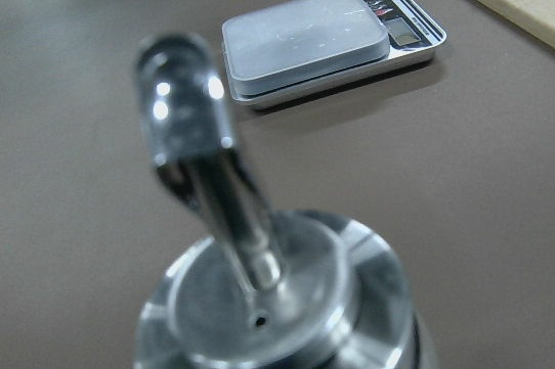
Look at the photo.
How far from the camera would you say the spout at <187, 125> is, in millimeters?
90 mm
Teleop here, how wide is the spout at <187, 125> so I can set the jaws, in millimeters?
16 mm
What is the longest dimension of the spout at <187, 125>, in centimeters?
6.0 cm
